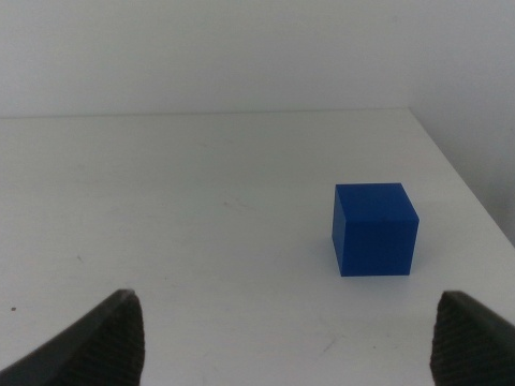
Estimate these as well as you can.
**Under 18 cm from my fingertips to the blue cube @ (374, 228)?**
No.

